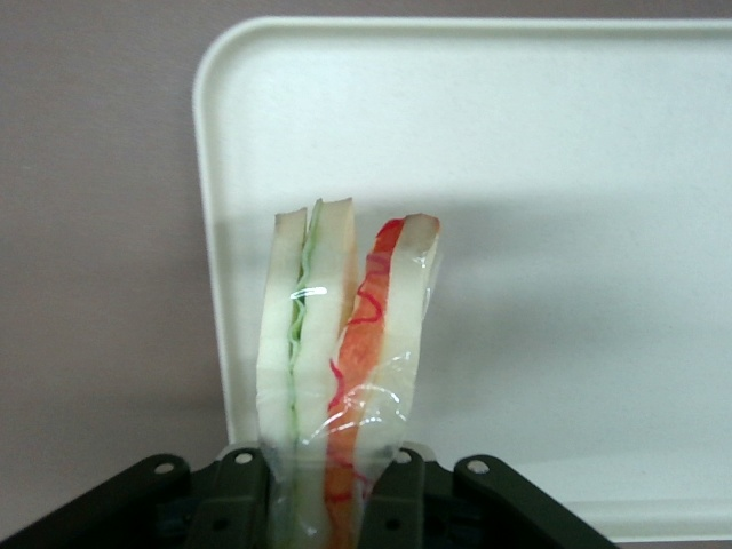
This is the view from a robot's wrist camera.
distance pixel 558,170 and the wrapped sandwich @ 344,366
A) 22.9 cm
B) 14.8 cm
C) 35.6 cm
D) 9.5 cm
B)
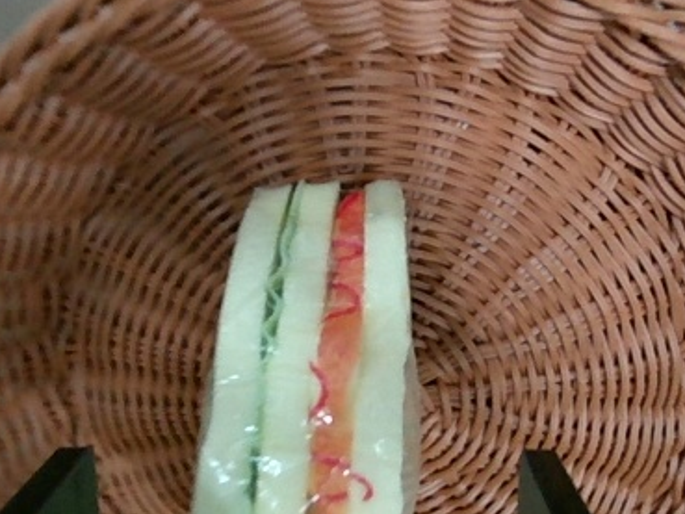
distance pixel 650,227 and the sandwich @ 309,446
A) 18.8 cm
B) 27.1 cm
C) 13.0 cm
C)
